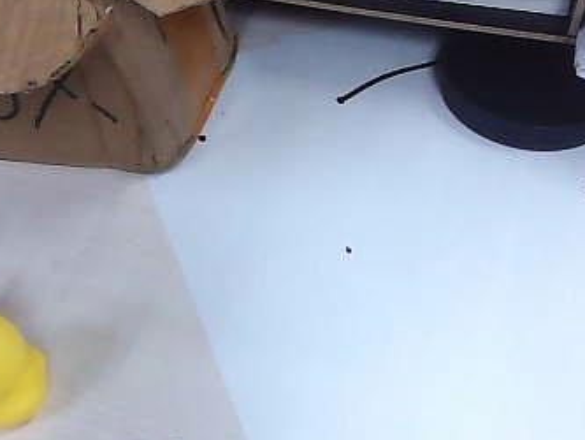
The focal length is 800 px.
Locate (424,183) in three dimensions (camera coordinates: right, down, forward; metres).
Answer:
(0.071, -0.020, 0.435)

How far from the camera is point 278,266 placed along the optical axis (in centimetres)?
40.1

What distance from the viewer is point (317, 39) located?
512mm

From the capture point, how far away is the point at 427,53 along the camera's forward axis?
50.2cm

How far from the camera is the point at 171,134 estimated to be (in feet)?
1.379

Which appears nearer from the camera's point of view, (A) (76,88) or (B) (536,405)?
(B) (536,405)

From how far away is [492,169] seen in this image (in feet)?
1.449

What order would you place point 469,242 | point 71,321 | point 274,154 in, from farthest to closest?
point 274,154 > point 469,242 > point 71,321

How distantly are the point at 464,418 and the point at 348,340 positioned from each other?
0.192ft

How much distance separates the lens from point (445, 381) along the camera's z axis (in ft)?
1.192

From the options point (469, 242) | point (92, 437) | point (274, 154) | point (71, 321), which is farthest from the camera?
point (274, 154)

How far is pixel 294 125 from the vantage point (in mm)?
463

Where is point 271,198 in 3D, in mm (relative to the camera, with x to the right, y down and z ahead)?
(-11, -12, 429)

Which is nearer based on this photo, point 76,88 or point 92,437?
point 92,437

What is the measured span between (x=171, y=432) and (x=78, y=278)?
0.311 ft

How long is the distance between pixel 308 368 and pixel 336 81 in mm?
194

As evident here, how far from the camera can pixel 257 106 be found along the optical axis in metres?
0.474

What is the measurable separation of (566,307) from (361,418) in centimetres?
11.3

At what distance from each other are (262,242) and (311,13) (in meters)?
0.194

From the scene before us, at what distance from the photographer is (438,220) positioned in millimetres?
419

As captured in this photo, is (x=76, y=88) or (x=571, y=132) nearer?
(x=76, y=88)

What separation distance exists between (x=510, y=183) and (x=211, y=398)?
0.196 metres

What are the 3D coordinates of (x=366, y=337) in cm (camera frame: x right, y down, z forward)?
(3.3, 5.3, 37.7)
